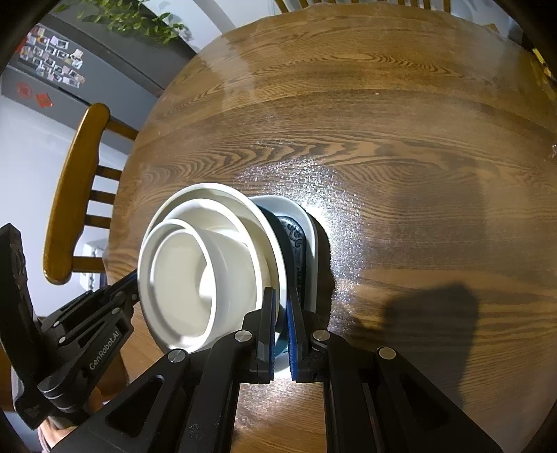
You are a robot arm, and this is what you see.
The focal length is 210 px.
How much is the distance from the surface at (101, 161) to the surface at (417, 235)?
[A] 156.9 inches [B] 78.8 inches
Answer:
B
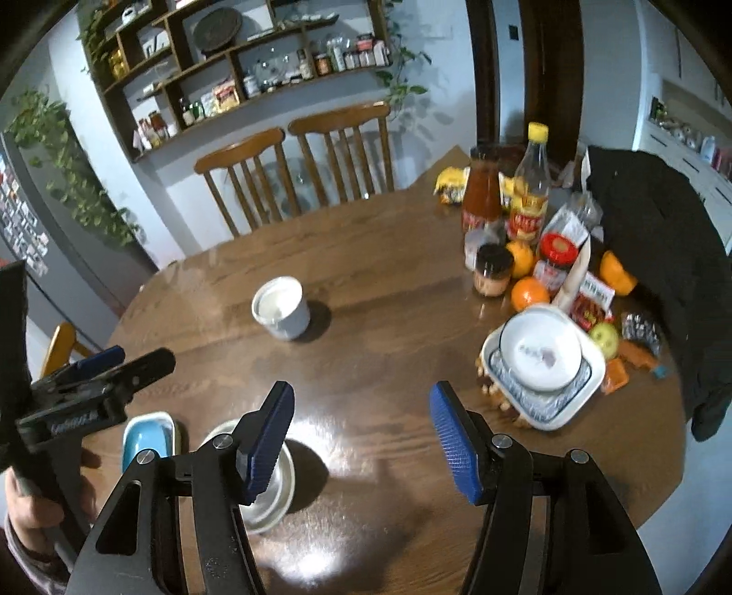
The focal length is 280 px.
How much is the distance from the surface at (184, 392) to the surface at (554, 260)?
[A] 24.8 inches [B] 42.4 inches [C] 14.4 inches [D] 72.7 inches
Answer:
A
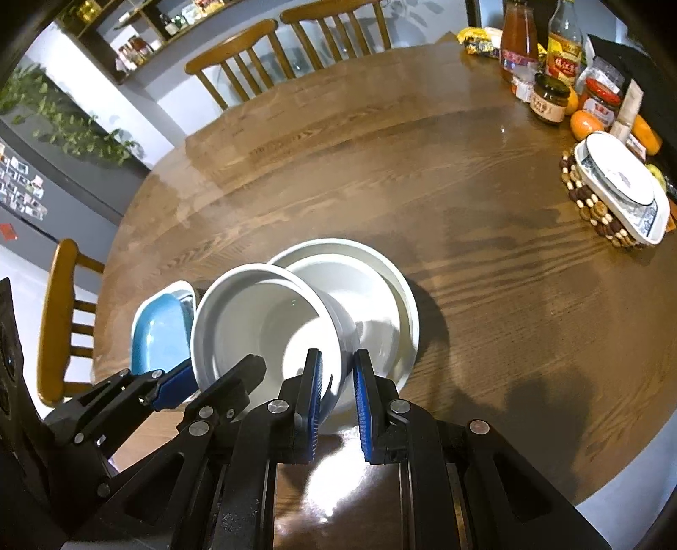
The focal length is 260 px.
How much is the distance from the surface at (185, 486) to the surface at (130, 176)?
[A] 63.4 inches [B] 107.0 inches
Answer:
A
